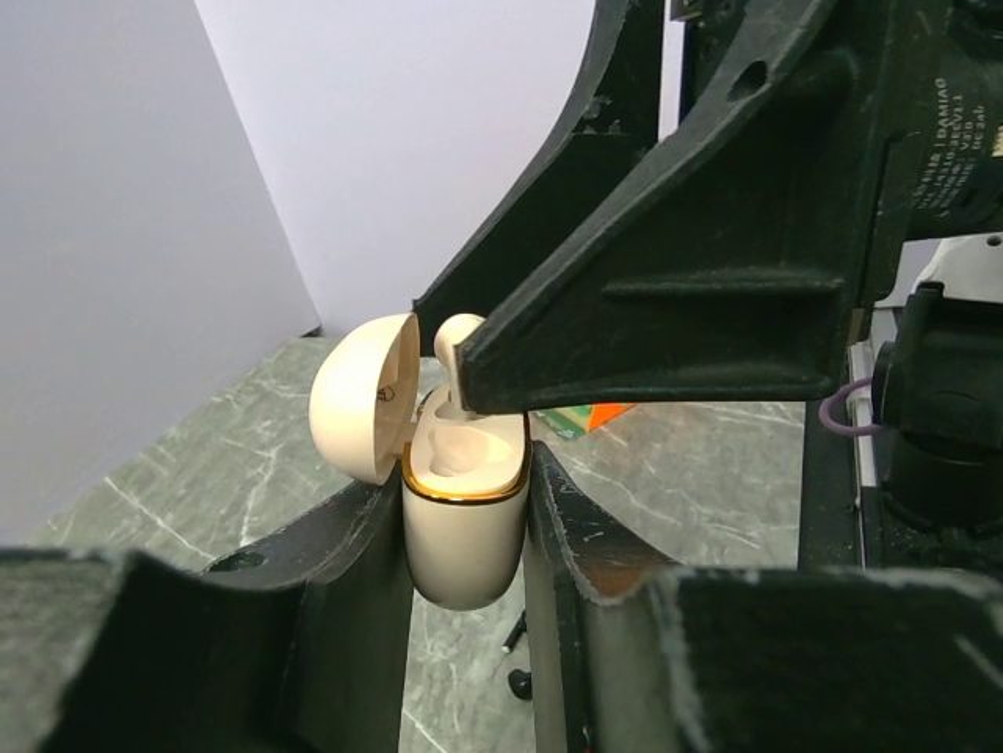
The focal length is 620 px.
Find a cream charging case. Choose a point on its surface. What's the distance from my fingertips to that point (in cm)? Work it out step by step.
Where the fingertips would meet: pixel (475, 453), depth ≈ 14.9 cm
Cream charging case: pixel (464, 461), depth ≈ 11.3 cm
Forward = object depth - fingertip depth = 11.3 - 14.9 = -3.6 cm
Right of the fingertips ≈ -0.1 cm
Down from the fingertips ≈ -0.3 cm
Straight-line distance = √(forward² + right² + down²) = √((-3.6)² + (-0.1)² + (-0.3)²) = 3.6 cm
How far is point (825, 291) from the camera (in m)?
0.13
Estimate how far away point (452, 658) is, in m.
0.39
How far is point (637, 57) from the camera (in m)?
0.16
